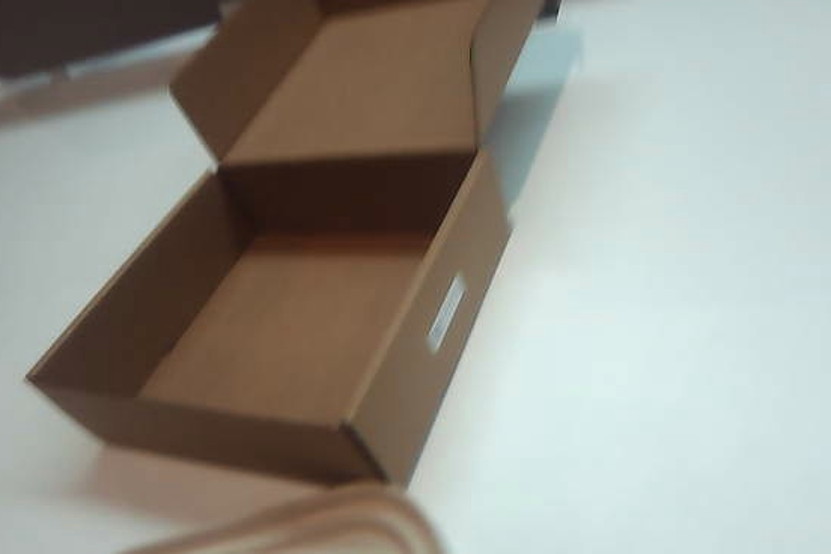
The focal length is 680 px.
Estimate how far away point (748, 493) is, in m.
0.263
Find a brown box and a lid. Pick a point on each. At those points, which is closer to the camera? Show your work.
Brown box: at (283, 328), depth ≈ 41.9 cm
Lid: at (343, 60), depth ≈ 49.9 cm
Comparison: 41.9 < 49.9
Answer: brown box
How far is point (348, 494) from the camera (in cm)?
30.7
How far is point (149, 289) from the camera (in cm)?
41.9
